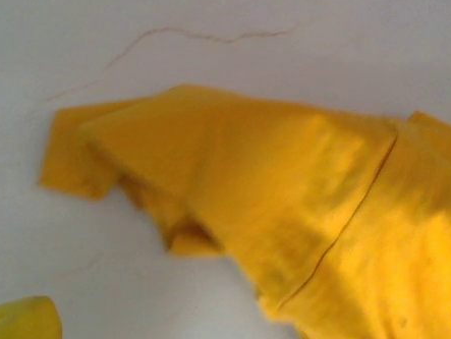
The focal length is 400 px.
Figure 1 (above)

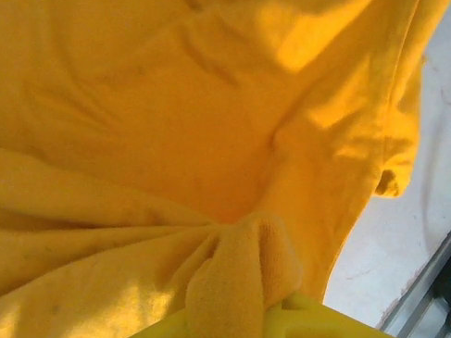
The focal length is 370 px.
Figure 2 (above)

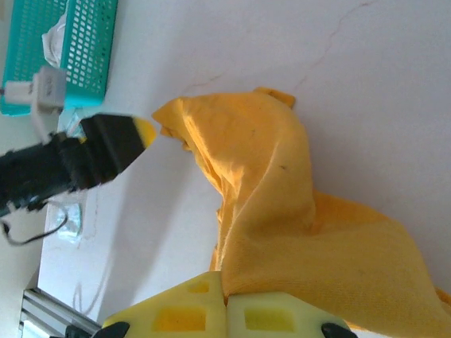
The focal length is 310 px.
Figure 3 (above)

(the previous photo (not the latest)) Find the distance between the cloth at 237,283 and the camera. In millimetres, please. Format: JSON {"result_mm": 70}
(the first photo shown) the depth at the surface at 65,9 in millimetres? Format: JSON {"result_mm": 171}
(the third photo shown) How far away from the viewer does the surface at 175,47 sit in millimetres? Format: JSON {"result_mm": 506}
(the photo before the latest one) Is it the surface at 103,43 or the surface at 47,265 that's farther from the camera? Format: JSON {"result": "surface at 103,43"}
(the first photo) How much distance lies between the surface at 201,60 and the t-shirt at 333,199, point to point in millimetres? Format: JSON {"result_mm": 89}
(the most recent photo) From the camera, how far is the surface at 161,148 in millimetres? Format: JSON {"result_mm": 500}
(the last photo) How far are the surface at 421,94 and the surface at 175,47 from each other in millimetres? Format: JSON {"result_mm": 360}
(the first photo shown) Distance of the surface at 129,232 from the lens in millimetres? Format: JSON {"result_mm": 177}
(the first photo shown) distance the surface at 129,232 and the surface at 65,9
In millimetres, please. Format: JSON {"result_mm": 98}
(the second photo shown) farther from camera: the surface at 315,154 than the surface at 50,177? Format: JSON {"result": true}
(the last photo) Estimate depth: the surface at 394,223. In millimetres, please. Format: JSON {"result_mm": 279}
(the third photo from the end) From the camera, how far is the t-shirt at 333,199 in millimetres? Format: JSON {"result_mm": 148}
